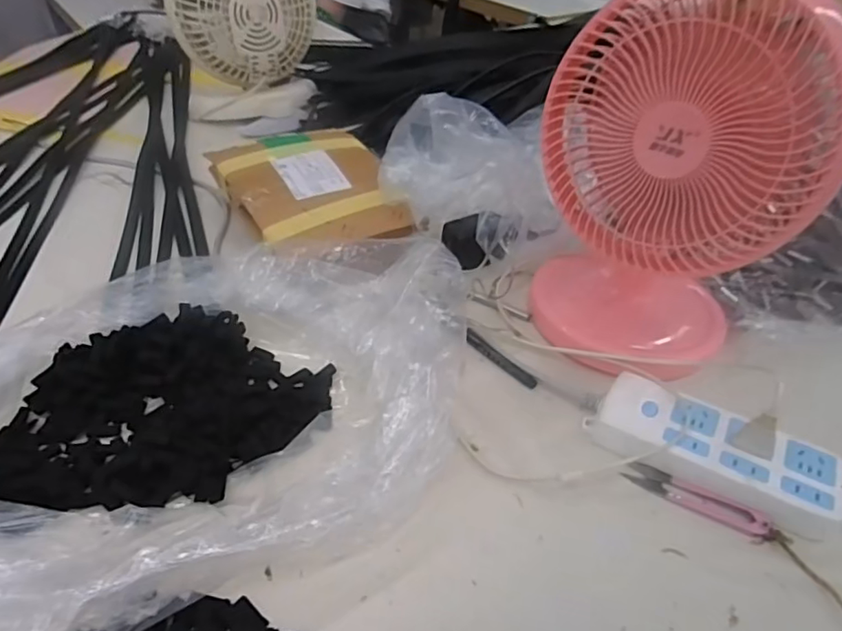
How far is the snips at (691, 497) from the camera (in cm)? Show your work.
Opposite edges: (626, 469), (775, 536)
Physical size: about 12.6 cm
Size in the image = sqrt((775 - 626)^2 + (536 - 469)^2) = 163 px
Focal length: about 550 px
Depth = focal length * physical size / size in the image = 550 * 12.6 / 163 = 42.5 cm
